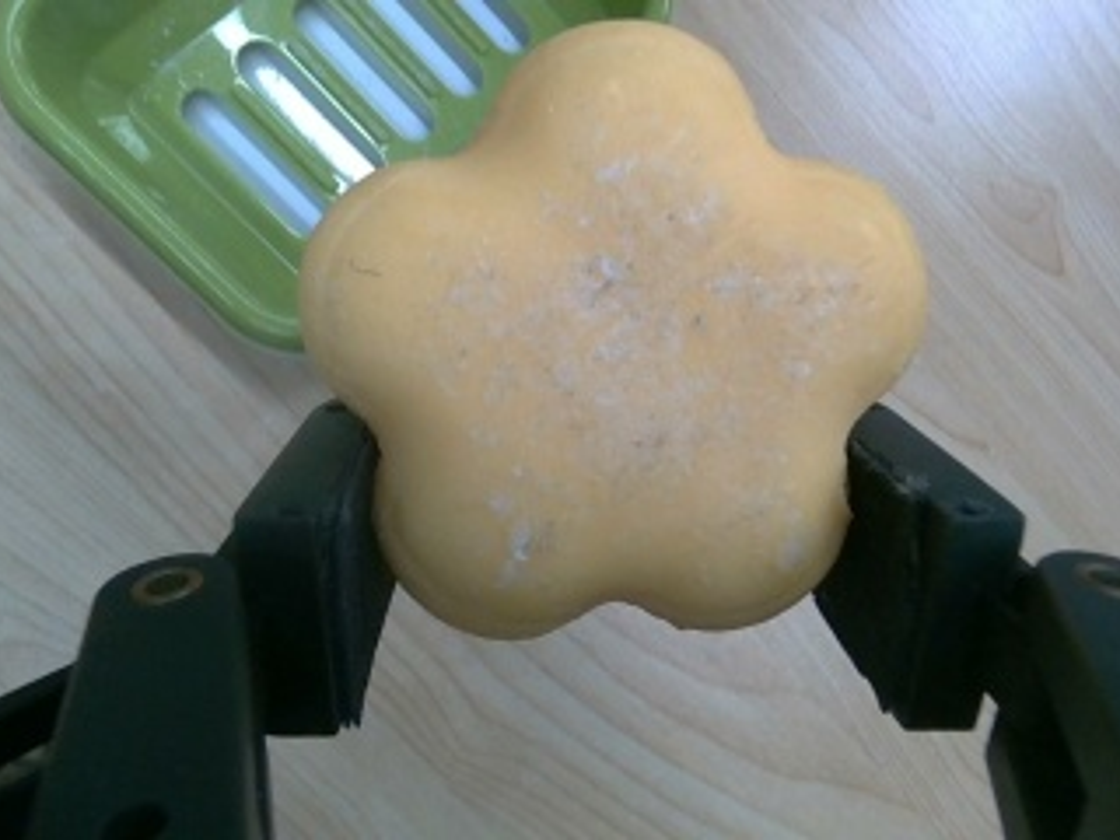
Is the green soap dish at (215, 110) farther from the camera than the flower-shaped soap? Answer farther if so, closer if not. Farther
The green soap dish at (215, 110) stays where it is. Does the flower-shaped soap need to be moved left or right to reach it? Left
Is the flower-shaped soap too wide to be grasped by fingers that can open only to 120 millimeters? No
